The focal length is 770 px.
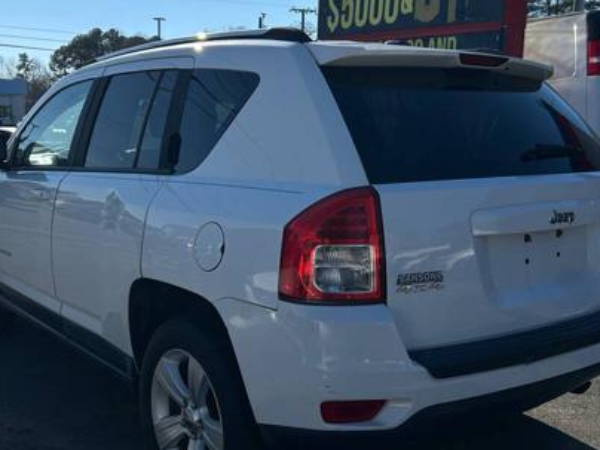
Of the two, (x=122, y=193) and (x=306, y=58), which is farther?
(x=122, y=193)

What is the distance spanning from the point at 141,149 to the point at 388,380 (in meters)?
1.72

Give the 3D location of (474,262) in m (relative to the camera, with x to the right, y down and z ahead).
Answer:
(0.62, 0.13, 2.75)

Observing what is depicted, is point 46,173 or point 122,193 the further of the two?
point 46,173

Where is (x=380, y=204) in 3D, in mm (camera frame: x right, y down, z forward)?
(271, -70, 2574)

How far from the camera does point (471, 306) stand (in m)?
2.74

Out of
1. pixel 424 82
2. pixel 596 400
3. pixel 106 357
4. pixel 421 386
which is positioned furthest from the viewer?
pixel 596 400

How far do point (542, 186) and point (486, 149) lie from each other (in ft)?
0.85

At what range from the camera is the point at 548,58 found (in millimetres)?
8102

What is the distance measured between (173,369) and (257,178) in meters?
0.92

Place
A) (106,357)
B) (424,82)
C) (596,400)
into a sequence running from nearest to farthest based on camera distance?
(424,82) → (106,357) → (596,400)

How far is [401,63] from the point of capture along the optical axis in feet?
9.74

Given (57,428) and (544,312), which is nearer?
(544,312)

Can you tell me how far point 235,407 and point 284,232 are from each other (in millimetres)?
692

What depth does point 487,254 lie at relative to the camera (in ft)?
9.19

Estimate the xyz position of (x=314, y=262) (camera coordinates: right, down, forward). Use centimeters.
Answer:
(5, 12, 255)

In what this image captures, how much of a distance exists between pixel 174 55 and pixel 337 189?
1414 millimetres

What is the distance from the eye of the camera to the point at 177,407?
10.6ft

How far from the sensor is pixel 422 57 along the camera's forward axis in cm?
299

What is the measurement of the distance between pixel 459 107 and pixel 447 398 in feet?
3.84

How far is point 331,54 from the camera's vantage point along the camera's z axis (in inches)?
113

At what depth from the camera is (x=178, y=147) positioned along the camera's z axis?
3.32 metres

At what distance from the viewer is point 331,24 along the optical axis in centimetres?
975
